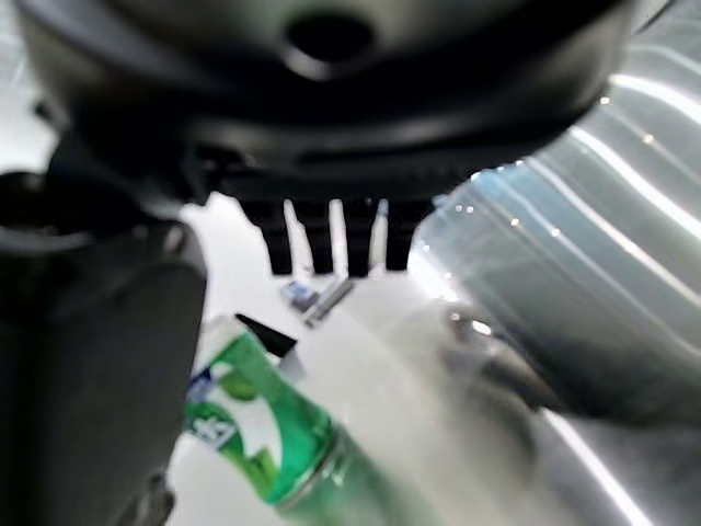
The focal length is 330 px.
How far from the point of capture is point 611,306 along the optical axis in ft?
0.682

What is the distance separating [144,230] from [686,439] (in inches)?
8.63

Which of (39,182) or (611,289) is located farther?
(611,289)

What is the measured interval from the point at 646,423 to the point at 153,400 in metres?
0.209

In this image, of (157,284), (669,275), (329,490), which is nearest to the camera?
(157,284)

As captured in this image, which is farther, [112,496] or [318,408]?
[318,408]

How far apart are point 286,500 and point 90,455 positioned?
10.5cm

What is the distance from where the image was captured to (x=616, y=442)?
0.524 feet

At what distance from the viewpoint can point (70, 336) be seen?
52mm

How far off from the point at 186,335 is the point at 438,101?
0.221 feet

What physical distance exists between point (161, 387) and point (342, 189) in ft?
0.190

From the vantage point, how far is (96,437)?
0.202 feet

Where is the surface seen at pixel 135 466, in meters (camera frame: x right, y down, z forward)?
(-0.046, 0.042, 0.071)

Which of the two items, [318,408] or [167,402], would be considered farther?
[318,408]

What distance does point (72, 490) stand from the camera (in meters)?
0.060

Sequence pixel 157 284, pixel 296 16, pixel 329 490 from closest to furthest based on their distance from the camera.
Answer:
pixel 296 16, pixel 157 284, pixel 329 490

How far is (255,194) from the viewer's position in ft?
0.240

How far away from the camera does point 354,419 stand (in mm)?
233

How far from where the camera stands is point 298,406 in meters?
0.154

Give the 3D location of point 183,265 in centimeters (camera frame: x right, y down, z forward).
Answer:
(-3.3, -0.2, 6.6)

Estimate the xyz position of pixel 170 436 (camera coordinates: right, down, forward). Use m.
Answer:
(-0.042, 0.038, 0.078)

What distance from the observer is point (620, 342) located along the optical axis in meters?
0.191

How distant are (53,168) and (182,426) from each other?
0.202 feet
